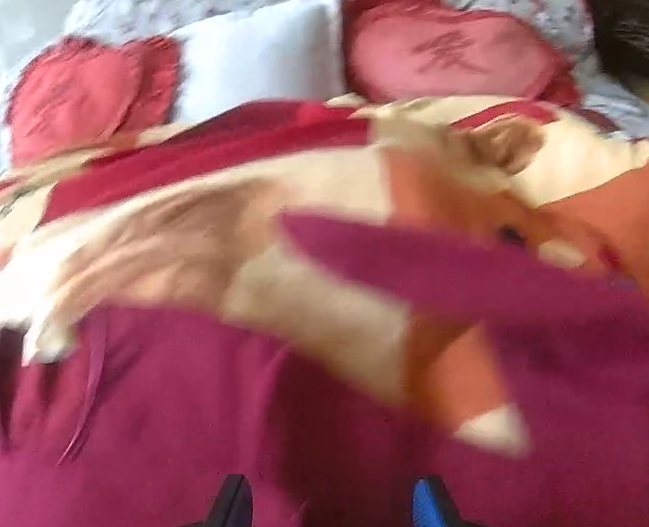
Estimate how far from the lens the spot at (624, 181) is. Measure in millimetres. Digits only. 323
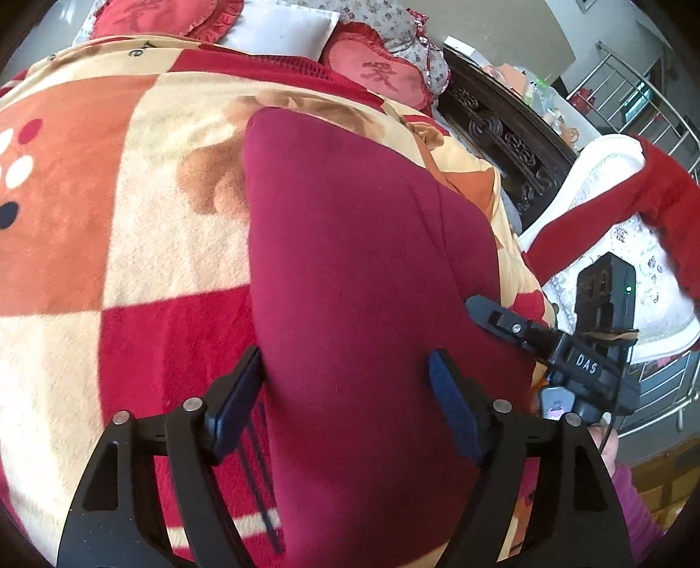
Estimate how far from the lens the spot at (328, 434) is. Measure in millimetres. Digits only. 95
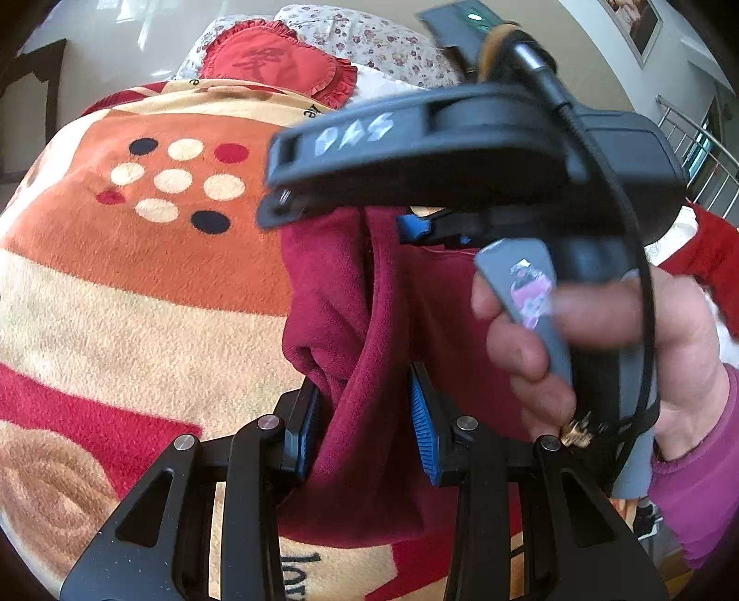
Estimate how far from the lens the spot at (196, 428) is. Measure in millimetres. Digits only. 123
